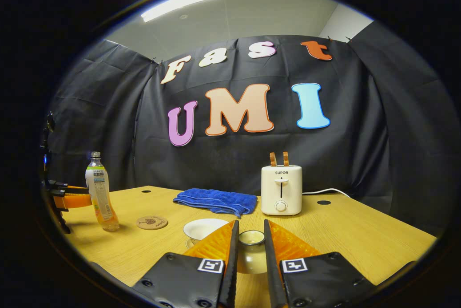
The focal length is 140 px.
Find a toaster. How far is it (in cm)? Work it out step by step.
Pixel: (281, 177)
Edges: (261, 183), (302, 184)
Span in the image = sqrt((302 - 261)^2 + (184 - 183)^2) = 41 px
Physical span: about 12.3 cm
Depth = focal length * physical span / span in the image = 140 * 12.3 / 41 = 42.0 cm
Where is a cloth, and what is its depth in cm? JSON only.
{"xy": [224, 202], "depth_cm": 47.7}
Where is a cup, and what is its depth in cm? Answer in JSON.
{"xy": [251, 257], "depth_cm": 9.2}
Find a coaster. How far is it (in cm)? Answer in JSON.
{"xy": [151, 222], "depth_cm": 28.1}
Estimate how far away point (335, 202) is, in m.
0.471
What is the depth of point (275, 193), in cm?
40.0
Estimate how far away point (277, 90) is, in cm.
68.6
